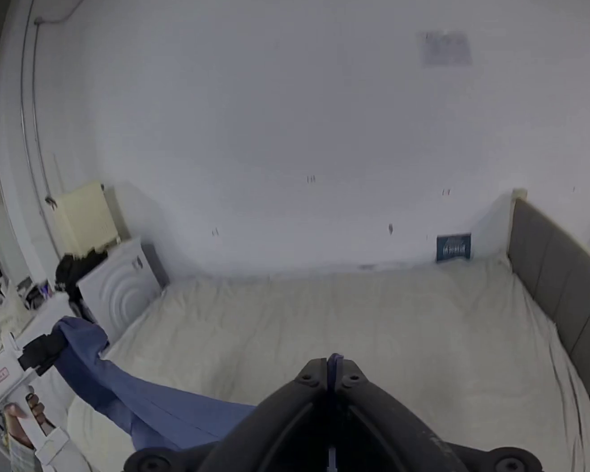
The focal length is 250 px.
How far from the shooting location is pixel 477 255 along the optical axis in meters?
1.048

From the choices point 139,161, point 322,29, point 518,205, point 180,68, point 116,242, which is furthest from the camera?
point 116,242

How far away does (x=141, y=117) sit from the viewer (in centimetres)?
131.6

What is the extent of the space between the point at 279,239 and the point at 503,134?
4.023 ft

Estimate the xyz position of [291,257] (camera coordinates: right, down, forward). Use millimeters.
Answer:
(-22, 119, 1384)

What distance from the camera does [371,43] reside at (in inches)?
33.24

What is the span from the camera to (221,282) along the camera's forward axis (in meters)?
1.422

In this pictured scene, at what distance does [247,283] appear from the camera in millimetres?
1352

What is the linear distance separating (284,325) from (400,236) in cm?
68.4

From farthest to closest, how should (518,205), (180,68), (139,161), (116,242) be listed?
(116,242), (139,161), (180,68), (518,205)

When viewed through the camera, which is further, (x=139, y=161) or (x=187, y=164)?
(x=139, y=161)

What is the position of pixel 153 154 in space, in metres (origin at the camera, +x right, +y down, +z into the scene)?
(-0.888, -0.507, 1.397)

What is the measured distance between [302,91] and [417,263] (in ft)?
3.240

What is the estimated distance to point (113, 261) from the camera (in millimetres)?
1332

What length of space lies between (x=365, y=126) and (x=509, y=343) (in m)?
0.996

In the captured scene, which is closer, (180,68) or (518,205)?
(518,205)

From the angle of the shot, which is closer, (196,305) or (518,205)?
(518,205)

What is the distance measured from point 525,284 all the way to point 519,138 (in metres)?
0.661

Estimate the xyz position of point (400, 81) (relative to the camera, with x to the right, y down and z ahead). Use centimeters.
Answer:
(41.2, -66.0, 87.9)

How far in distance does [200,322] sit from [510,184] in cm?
159.1

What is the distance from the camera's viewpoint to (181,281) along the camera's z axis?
1.553m

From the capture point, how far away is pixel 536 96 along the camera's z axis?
658mm

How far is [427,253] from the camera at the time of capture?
113.7 cm
